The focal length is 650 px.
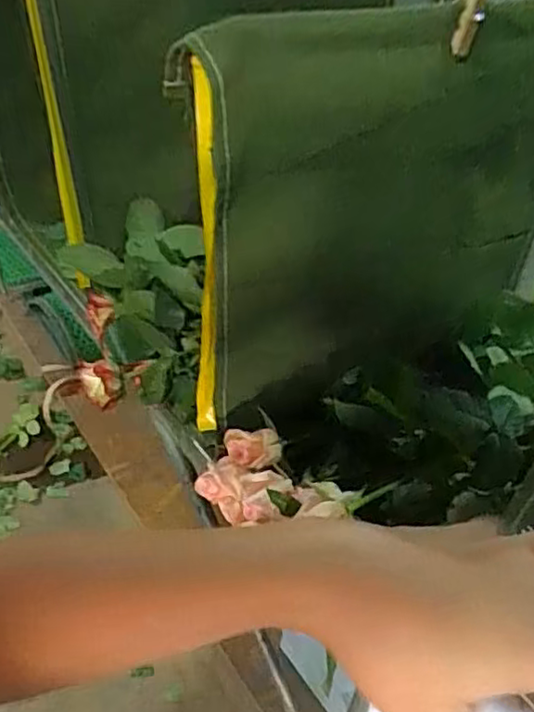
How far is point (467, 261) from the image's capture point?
668 mm

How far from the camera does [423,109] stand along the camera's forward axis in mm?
504

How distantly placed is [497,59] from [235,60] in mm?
211

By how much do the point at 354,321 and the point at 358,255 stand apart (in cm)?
8.9

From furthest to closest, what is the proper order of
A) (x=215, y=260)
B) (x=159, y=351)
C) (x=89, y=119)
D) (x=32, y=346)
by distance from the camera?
(x=32, y=346)
(x=89, y=119)
(x=159, y=351)
(x=215, y=260)

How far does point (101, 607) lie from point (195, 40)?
1.030 feet

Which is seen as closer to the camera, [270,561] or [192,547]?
[270,561]

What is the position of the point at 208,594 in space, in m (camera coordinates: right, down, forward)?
(-0.021, 0.083, 0.216)

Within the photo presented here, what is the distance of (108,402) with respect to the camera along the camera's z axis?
0.69 metres

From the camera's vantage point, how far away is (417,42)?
18.79 inches

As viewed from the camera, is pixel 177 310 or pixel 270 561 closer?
pixel 270 561

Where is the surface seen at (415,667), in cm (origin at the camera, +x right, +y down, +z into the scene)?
(4.8, 10.0, 19.2)

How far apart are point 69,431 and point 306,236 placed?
130.7 centimetres

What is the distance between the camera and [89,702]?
1.17 metres

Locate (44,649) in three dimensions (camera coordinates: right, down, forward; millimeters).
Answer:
(-87, 114, 242)

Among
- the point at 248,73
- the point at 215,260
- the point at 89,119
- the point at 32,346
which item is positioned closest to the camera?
the point at 248,73

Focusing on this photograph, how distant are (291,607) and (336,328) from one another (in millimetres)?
431

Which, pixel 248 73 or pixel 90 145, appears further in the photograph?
pixel 90 145

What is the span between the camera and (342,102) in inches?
18.65

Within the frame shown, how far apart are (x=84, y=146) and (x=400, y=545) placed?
81.6cm

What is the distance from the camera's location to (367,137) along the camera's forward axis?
1.608 feet

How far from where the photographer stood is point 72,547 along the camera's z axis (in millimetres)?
250

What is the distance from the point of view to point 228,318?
55.2 cm
